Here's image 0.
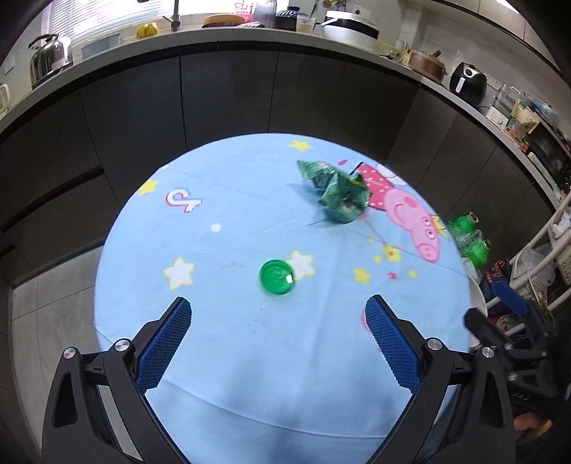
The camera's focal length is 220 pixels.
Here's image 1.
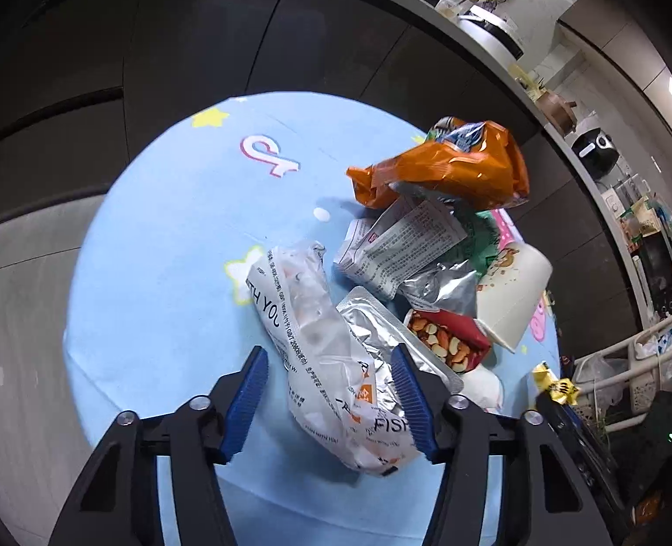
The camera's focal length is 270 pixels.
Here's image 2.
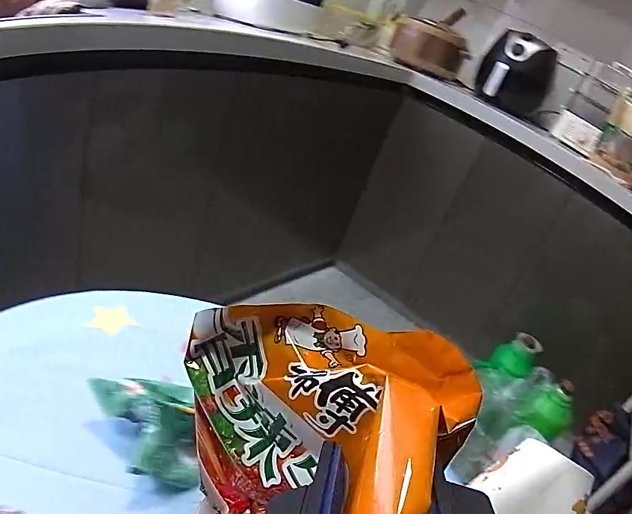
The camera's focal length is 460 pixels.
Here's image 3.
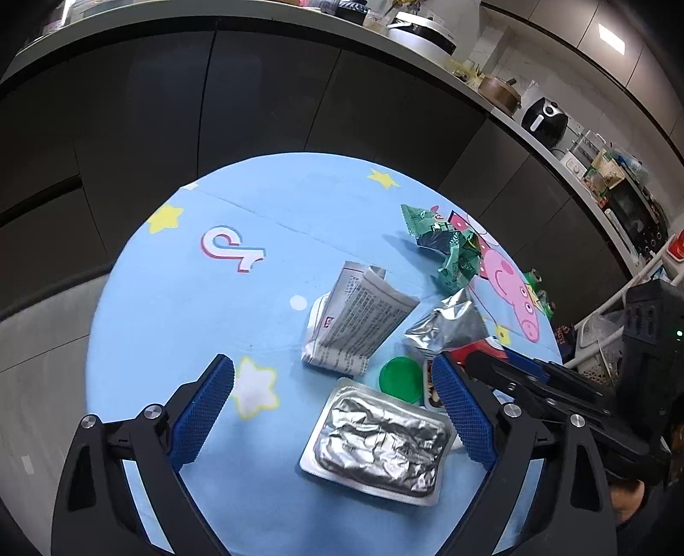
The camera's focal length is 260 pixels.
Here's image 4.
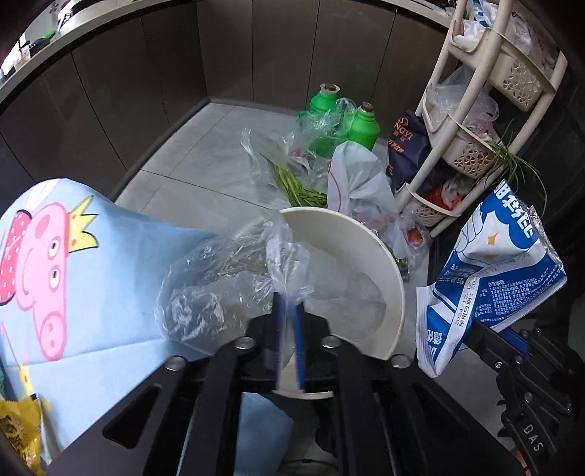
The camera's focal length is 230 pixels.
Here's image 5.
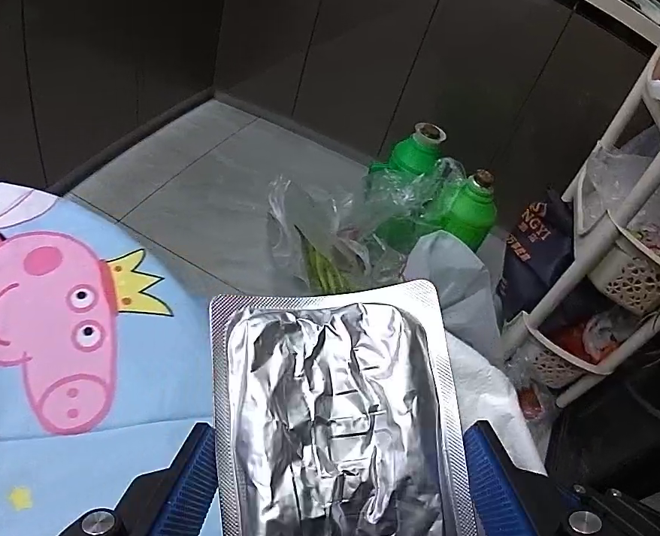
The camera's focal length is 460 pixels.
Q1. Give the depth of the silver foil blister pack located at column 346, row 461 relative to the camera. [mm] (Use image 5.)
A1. 107 mm

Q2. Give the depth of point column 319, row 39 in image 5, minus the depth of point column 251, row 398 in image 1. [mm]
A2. 1103 mm

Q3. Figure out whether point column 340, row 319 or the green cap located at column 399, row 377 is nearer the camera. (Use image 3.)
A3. point column 340, row 319

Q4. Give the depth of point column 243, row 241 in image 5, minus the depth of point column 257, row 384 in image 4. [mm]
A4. 1033 mm

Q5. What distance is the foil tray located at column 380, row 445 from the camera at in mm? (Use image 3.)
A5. 142 mm

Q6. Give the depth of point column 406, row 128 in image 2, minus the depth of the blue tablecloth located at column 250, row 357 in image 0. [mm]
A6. 1287 mm

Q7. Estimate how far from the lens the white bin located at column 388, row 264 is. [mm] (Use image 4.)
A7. 228 mm

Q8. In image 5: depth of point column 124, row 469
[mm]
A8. 203 mm

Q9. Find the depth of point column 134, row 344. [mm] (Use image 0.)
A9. 66 mm

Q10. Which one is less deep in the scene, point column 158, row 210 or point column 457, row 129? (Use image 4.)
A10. point column 457, row 129

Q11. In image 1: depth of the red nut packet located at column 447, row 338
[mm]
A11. 154 mm

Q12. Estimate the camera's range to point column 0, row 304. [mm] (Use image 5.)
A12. 244 mm

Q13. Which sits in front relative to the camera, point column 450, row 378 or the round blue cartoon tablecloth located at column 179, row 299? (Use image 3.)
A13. point column 450, row 378

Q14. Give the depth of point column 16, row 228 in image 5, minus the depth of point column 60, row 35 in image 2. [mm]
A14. -310 mm

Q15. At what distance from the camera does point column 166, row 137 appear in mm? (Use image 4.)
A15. 949 mm

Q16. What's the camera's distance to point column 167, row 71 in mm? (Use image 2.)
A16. 804 mm

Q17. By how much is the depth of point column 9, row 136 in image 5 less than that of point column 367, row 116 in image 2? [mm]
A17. 582 mm

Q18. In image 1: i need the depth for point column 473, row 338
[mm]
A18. 152 mm

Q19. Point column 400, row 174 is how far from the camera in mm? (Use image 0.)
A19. 1387 mm

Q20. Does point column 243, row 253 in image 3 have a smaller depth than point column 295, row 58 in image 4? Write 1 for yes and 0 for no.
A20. 1

